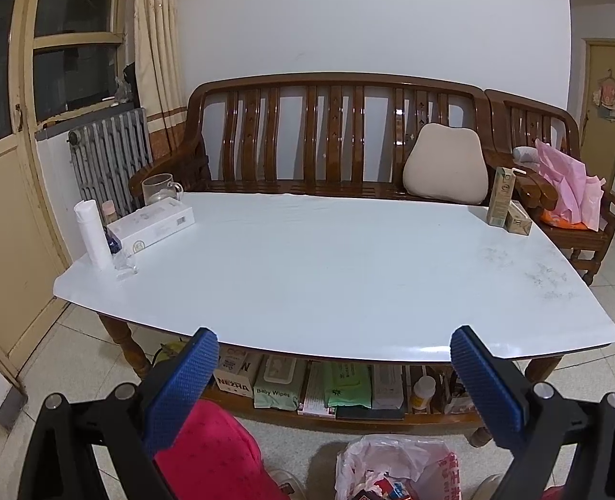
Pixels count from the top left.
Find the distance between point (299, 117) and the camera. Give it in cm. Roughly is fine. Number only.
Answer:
150
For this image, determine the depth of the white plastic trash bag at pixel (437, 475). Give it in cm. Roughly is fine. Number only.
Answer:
44
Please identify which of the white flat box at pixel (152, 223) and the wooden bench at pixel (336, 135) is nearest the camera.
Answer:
white flat box
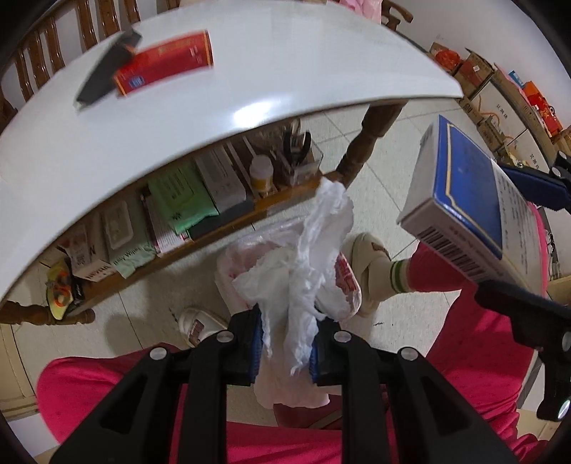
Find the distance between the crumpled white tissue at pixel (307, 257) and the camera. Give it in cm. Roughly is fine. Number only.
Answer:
9
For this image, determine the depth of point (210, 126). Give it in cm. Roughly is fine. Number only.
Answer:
12
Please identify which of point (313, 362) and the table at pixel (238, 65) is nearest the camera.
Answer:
point (313, 362)
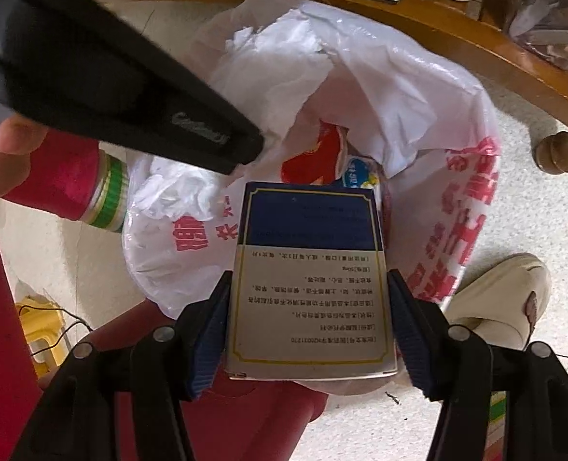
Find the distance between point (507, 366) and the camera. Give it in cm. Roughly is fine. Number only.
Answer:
6
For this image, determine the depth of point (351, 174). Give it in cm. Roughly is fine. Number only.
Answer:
32
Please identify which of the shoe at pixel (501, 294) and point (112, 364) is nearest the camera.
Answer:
point (112, 364)
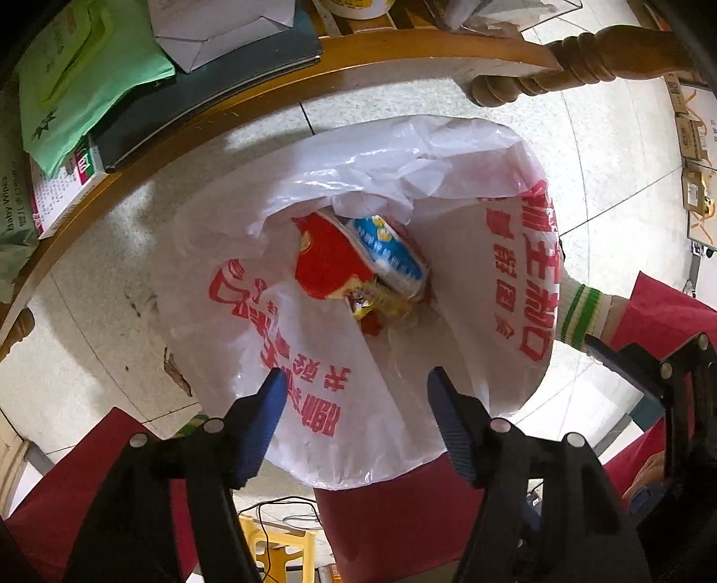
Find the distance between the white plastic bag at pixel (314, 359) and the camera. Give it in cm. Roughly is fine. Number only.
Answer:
26
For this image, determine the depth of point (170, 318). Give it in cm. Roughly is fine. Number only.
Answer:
11
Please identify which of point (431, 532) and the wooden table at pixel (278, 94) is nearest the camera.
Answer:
wooden table at pixel (278, 94)
